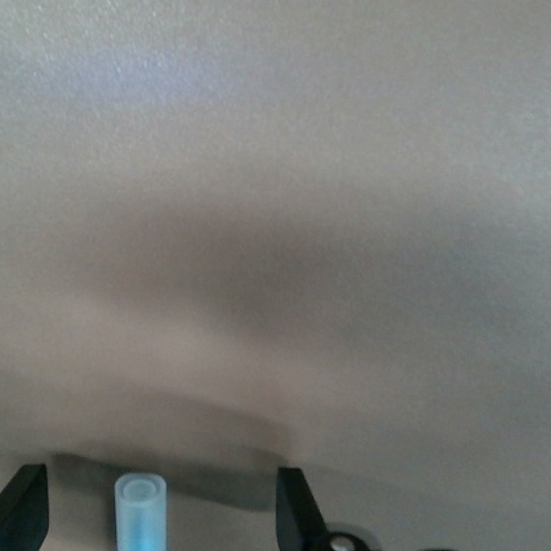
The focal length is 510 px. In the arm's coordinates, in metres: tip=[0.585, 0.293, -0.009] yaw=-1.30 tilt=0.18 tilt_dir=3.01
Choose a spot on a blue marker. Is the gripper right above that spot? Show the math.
Blue marker: at (140, 546)
Where the gripper would land: (166, 489)
Offset right in the image ≈ -0.005 m
Offset up in the image ≈ -0.008 m
Image right, in the arm's axes = (cos(yaw), sin(yaw)) = (cos(-1.30), sin(-1.30)) = (0.267, -0.964)
Image up, in the arm's axes = (-sin(yaw), cos(yaw)) = (0.964, 0.267)
Move = offset right · image right + offset up · image up = -0.005 · (0.267, -0.964) + (-0.008) · (0.964, 0.267) = (-0.009, 0.003) m
Goal = tip + move = (0.585, 0.293) + (-0.009, 0.003) = (0.576, 0.296) m
Distance to move = √((-0.009)² + 0.003²) = 0.009 m
Lined up (within 0.02 m)? 0.009 < 0.02, so yes
